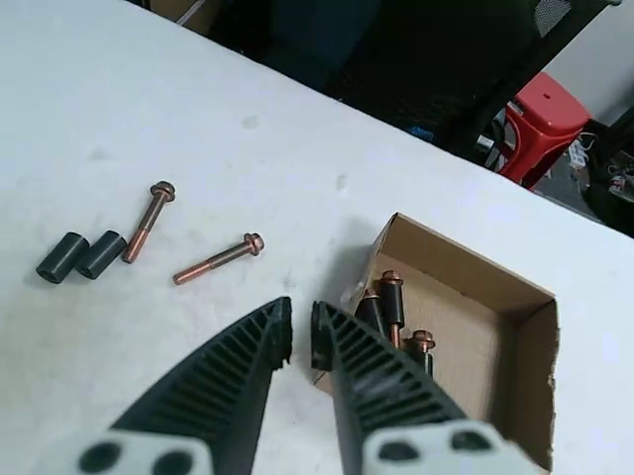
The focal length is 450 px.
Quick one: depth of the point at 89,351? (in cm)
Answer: 28.9
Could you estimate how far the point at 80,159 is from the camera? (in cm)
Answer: 37.2
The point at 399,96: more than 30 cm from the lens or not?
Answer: Yes
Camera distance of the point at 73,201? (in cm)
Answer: 34.8
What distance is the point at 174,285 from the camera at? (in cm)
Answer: 33.3
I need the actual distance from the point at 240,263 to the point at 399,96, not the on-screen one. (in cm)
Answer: 48.1
